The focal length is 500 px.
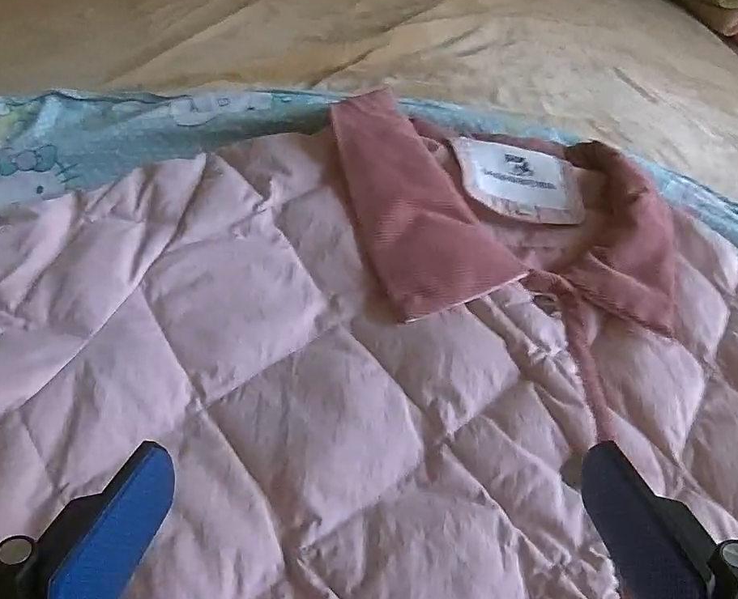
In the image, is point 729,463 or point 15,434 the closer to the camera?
point 15,434

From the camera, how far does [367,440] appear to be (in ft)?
0.63

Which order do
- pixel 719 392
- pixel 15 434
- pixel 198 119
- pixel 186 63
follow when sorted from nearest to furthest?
pixel 15 434, pixel 719 392, pixel 198 119, pixel 186 63

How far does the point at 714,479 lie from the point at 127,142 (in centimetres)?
41.3

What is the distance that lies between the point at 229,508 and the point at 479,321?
0.14 meters

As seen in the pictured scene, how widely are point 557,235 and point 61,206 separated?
29.2 cm

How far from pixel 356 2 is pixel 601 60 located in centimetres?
35.7

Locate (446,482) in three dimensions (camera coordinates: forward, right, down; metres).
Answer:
(0.185, 0.030, 0.072)

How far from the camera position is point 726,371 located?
9.40 inches

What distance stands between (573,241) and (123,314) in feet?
0.83

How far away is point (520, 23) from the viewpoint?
2.062ft

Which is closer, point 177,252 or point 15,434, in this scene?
point 15,434

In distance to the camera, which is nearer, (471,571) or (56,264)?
(471,571)

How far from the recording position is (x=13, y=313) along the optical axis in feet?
0.64

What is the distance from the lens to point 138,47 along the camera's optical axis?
0.47 meters

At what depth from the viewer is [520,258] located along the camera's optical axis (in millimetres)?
269

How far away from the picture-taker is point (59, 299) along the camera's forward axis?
8.01 inches

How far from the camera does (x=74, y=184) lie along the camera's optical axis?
289 millimetres

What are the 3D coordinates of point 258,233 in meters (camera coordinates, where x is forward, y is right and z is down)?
(0.246, -0.055, -0.033)

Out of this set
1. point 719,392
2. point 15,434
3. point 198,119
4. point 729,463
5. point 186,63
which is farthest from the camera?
point 186,63

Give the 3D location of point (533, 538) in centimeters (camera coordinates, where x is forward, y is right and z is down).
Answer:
(17.2, 6.4, 9.3)

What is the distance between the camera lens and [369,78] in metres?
0.44
